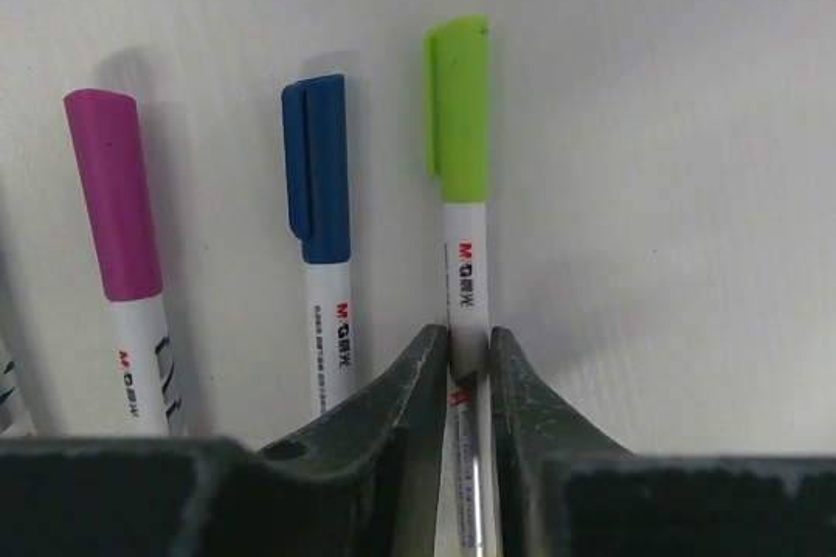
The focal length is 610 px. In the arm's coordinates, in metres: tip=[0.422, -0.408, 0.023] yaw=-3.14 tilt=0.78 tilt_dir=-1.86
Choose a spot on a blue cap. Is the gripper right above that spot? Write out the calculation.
Blue cap: pixel (315, 141)
Spot straight below the gripper: (493, 337)
Error right in the picture ≈ -0.042 m
Error up in the picture ≈ 0.048 m
Picture right, in the arm's axes = (cos(yaw), sin(yaw)) = (cos(-3.14), sin(-3.14)) = (-1.000, -0.002)
Picture up, in the arm's axes = (-sin(yaw), cos(yaw)) = (0.002, -1.000)
Move = error right × picture right + error up × picture up = -0.042 × (-1.000, -0.002) + 0.048 × (0.002, -1.000) = (0.042, -0.048) m
Goal = tip + move = (0.422, -0.408) + (0.042, -0.048) = (0.464, -0.456) m
Length of the move = √(0.042² + (-0.048)²) = 0.064 m
Lined up (within 0.02 m)? 0.064 ≥ 0.02, so no
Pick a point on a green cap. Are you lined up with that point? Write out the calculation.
Green cap: pixel (456, 45)
Spot straight below the gripper: (493, 337)
Error right in the picture ≈ -0.011 m
Error up in the picture ≈ 0.068 m
Picture right, in the arm's axes = (cos(yaw), sin(yaw)) = (cos(-3.14), sin(-3.14)) = (-1.000, -0.002)
Picture up, in the arm's axes = (-sin(yaw), cos(yaw)) = (0.002, -1.000)
Move = error right × picture right + error up × picture up = -0.011 × (-1.000, -0.002) + 0.068 × (0.002, -1.000) = (0.011, -0.068) m
Goal = tip + move = (0.422, -0.408) + (0.011, -0.068) = (0.433, -0.476) m
Length of the move = √(0.011² + (-0.068)²) = 0.069 m
Lined up (within 0.02 m)? 0.069 ≥ 0.02, so no
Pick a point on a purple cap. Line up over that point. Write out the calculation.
Purple cap: pixel (101, 115)
Spot straight below the gripper: (493, 337)
Error right in the picture ≈ -0.082 m
Error up in the picture ≈ 0.052 m
Picture right, in the arm's axes = (cos(yaw), sin(yaw)) = (cos(-3.14), sin(-3.14)) = (-1.000, -0.002)
Picture up, in the arm's axes = (-sin(yaw), cos(yaw)) = (0.002, -1.000)
Move = error right × picture right + error up × picture up = -0.082 × (-1.000, -0.002) + 0.052 × (0.002, -1.000) = (0.082, -0.052) m
Goal = tip + move = (0.422, -0.408) + (0.082, -0.052) = (0.504, -0.460) m
Length of the move = √(0.082² + (-0.052)²) = 0.097 m
Already lined up (within 0.02 m)? 0.097 ≥ 0.02, so no
